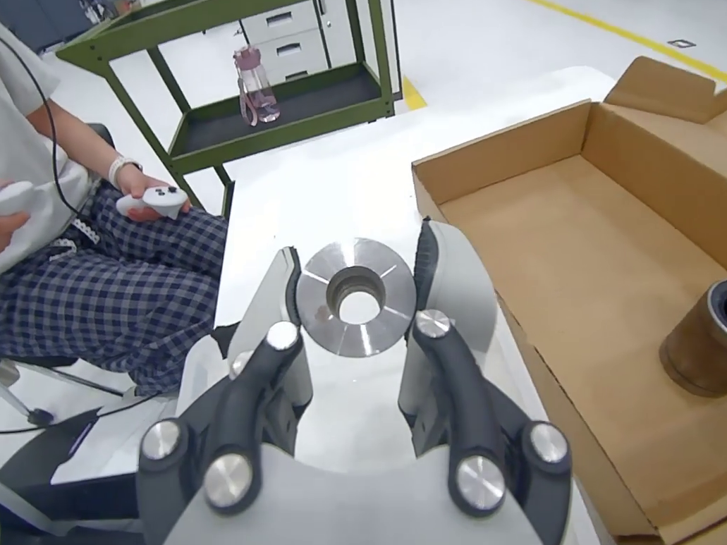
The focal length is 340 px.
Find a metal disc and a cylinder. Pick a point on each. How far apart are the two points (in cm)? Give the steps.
Metal disc: pixel (342, 269), depth ~ 10.8 cm
Cylinder: pixel (711, 331), depth ~ 17.9 cm
Offset across the image ~ 21.4 cm
Depth offset = 17.9 - 10.8 = 7.1 cm
Straight-line distance = sqrt(offset across the image**2 + depth offset**2) = sqrt(21.4**2 + 7.1**2) = 22.5 cm
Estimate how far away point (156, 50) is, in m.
0.958
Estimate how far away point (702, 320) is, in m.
0.186
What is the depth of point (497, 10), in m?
2.628
